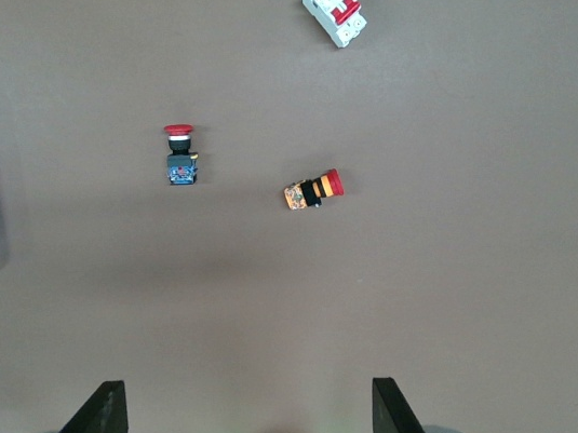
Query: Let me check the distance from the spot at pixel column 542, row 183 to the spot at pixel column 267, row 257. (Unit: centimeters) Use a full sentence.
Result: A straight line from the spot at pixel column 542, row 183 to the spot at pixel column 267, row 257 would be 40.2 centimeters long.
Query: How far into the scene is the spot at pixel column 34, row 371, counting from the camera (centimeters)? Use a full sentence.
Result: The depth at the spot at pixel column 34, row 371 is 65.8 centimeters.
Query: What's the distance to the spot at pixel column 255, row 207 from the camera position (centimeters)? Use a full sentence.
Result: The spot at pixel column 255, row 207 appears at a camera distance of 59.9 centimeters.
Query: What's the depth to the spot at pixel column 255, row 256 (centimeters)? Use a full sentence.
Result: The distance between the lens and the spot at pixel column 255, row 256 is 61.5 centimeters.
